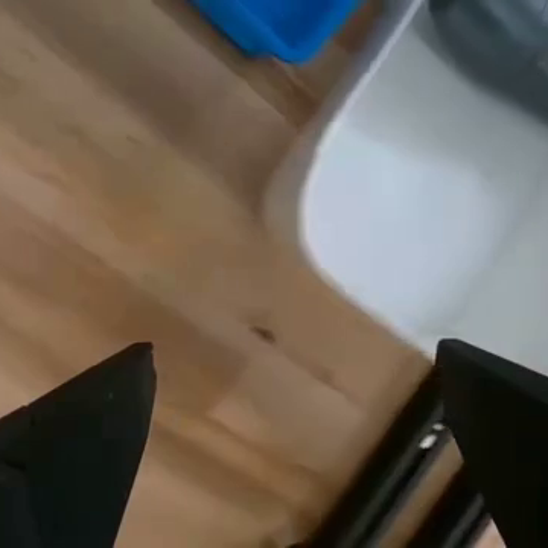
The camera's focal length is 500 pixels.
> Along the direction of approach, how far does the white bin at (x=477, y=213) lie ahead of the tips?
16.0 centimetres
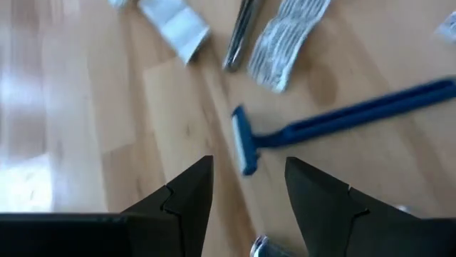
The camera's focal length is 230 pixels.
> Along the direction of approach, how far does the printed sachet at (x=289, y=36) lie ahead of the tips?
5.3 centimetres
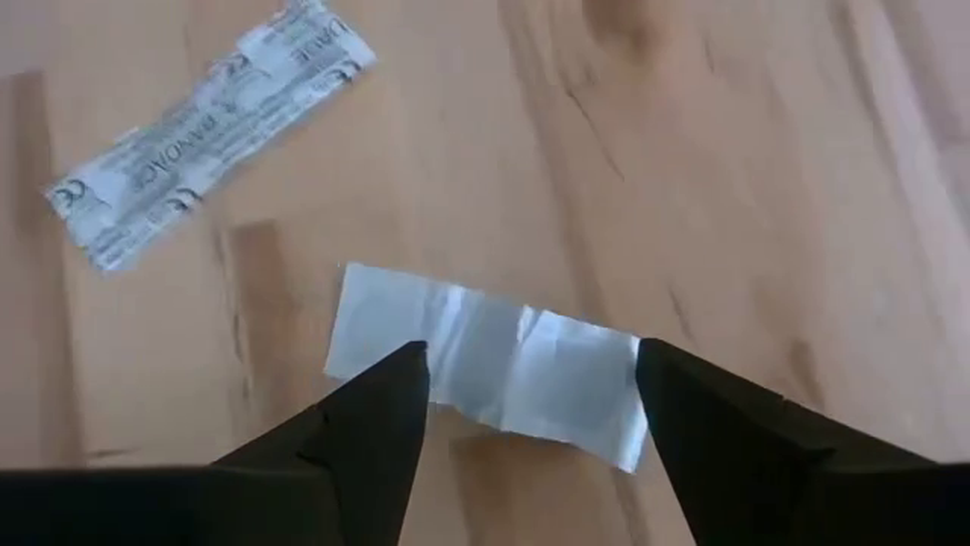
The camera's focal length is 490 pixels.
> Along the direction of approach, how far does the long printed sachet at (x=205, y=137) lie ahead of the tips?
3.6 centimetres
